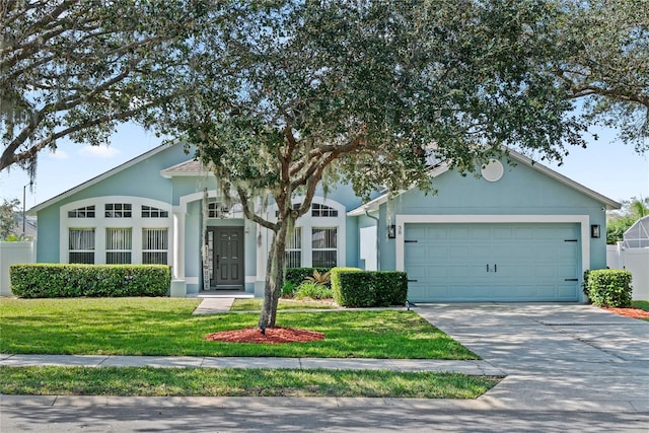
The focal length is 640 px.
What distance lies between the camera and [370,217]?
1784 cm

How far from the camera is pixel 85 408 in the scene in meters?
6.90

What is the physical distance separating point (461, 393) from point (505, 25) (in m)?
5.35

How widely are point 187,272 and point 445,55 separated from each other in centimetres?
1225

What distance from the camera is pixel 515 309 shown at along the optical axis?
15.9 metres

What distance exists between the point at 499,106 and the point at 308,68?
2932 millimetres

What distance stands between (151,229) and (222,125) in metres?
10.8

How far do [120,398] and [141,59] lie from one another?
5.38 metres

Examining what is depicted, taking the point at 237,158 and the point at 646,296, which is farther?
the point at 646,296

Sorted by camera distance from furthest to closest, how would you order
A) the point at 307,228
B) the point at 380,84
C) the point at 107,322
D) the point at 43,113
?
the point at 307,228 > the point at 107,322 > the point at 43,113 > the point at 380,84

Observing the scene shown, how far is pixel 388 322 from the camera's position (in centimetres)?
1326

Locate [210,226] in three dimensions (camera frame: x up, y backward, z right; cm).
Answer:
(-32, -2055, -364)

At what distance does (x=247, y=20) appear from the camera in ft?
32.3

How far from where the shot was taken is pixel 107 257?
19.9m

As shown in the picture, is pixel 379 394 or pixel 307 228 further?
pixel 307 228

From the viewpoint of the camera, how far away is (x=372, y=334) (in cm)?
1173

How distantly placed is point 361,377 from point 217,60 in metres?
5.24

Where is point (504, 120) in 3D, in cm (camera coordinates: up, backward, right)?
(139, -927, 259)

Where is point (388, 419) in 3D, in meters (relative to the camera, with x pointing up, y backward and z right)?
(-2.08, -6.61, 0.66)

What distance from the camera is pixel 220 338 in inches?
435

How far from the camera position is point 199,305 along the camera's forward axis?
16.5 metres

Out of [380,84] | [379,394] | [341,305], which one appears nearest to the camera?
[379,394]
